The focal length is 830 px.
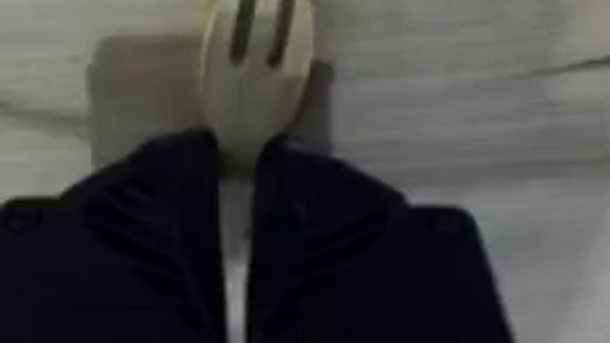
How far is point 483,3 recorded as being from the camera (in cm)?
19.5

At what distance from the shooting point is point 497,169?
22.2cm

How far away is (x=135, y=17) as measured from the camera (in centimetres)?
18.7

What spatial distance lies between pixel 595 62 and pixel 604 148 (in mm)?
26

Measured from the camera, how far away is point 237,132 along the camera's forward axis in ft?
0.682

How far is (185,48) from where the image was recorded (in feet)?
0.632

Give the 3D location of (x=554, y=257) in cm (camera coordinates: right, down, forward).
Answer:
(6.8, 2.3, 24.0)

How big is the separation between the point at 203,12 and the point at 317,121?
4.0 centimetres

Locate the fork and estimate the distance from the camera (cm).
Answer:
[256,62], 19.9 cm

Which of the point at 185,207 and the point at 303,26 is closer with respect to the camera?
the point at 185,207

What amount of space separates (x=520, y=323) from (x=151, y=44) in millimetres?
137

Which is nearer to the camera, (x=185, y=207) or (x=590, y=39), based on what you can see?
(x=185, y=207)

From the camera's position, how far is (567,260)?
0.241m

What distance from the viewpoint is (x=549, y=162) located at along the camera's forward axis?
0.729ft

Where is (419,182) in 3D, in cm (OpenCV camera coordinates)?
(2.9, 0.3, 22.1)

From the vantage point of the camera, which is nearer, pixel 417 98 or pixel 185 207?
pixel 185 207

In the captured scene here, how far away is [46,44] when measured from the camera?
18.8 cm

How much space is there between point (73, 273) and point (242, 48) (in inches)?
2.82
